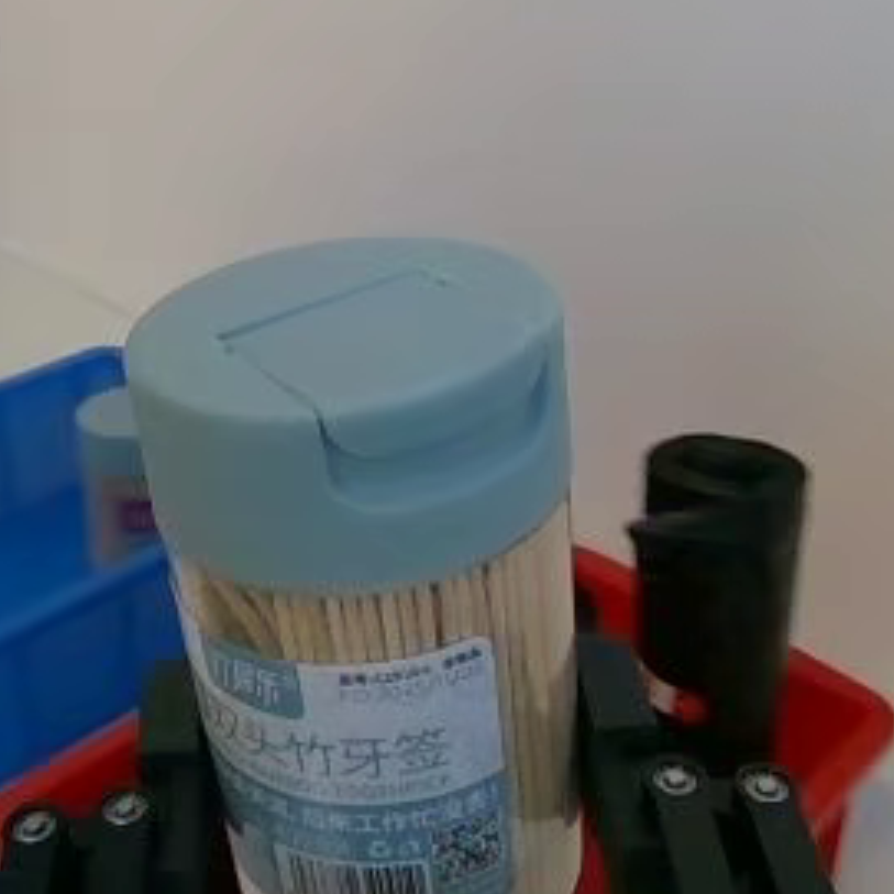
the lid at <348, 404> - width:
4 centimeters
